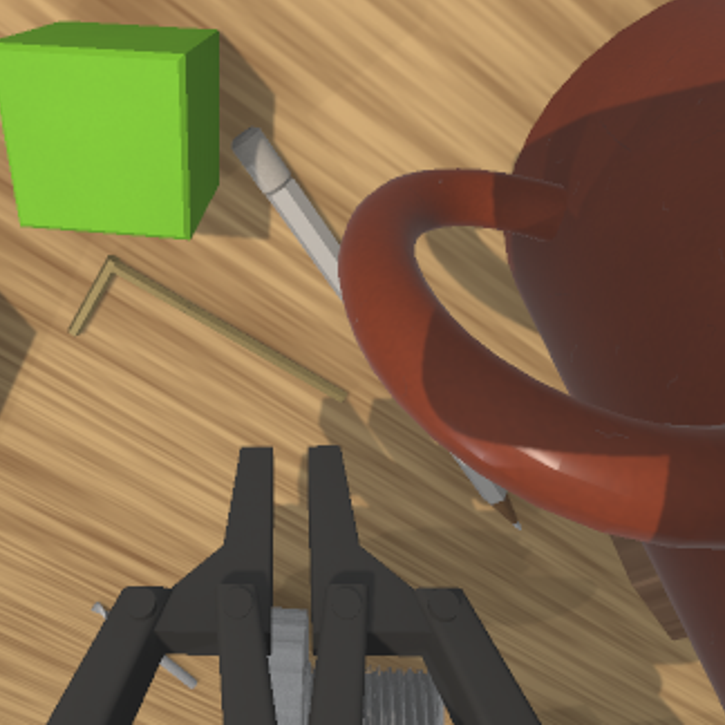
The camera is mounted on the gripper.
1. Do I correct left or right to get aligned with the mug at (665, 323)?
right
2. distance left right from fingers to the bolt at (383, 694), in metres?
0.029 right
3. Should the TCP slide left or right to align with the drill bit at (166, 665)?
left
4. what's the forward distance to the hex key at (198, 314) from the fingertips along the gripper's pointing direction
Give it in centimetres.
4.0
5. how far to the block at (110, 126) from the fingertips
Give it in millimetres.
71
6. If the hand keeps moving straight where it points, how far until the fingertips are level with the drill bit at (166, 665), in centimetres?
0.7
